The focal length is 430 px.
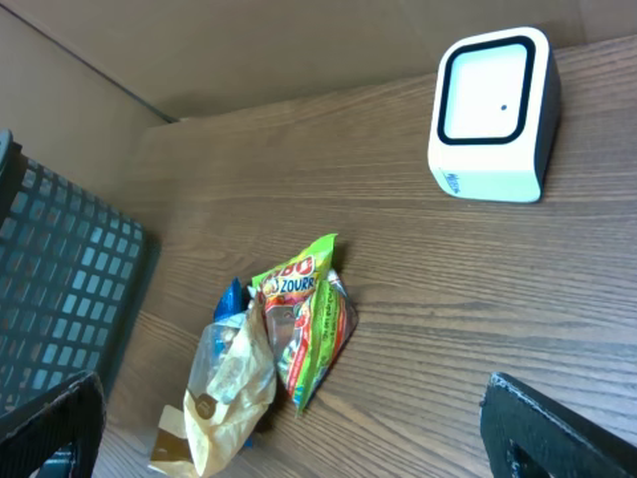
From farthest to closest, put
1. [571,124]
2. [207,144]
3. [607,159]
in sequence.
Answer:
[207,144] > [571,124] > [607,159]

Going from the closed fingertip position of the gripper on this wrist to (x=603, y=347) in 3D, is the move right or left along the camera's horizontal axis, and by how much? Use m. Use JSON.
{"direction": "right", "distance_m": 0.206}

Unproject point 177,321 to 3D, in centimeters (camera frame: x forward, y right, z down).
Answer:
(62.6, -21.0, 12.3)

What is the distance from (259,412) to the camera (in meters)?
0.423

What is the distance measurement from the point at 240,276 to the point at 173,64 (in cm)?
40.0

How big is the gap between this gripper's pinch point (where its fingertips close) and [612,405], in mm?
298

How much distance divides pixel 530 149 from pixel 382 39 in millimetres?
235

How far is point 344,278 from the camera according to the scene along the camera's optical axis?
1.552 feet

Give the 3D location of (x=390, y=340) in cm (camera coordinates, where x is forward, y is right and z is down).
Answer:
(41.2, 6.7, 9.6)

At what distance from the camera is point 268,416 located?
465 millimetres

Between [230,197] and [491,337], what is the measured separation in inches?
17.18

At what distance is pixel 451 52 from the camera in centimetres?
37.9

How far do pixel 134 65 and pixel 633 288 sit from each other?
809mm

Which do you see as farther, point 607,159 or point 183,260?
point 183,260

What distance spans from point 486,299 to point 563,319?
0.192 feet

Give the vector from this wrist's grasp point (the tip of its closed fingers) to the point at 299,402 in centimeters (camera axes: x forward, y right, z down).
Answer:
(33.0, -1.3, 12.7)

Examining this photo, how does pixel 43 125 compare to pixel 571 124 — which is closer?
pixel 571 124

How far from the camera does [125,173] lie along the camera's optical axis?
0.954 m

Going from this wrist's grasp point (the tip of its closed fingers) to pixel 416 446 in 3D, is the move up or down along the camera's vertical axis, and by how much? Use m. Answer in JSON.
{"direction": "down", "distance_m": 0.139}

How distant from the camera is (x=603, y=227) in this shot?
343 millimetres

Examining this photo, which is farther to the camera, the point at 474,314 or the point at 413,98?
the point at 413,98

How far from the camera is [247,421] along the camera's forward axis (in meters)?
0.410

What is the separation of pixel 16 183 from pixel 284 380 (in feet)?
1.420

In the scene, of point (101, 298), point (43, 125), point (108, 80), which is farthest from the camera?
point (108, 80)

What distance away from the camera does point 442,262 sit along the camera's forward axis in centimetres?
41.1

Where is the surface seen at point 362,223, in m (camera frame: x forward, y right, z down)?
(0.486, 0.049, -0.017)

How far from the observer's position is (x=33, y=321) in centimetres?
56.1
